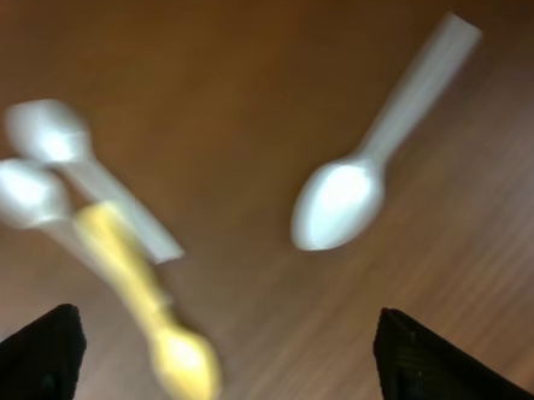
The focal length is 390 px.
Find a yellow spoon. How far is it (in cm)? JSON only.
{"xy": [185, 362], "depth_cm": 27.2}
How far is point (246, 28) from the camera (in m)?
0.270
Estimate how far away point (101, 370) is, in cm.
28.9
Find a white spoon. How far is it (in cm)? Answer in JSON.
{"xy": [342, 193], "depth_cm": 25.4}
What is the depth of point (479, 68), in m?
0.238
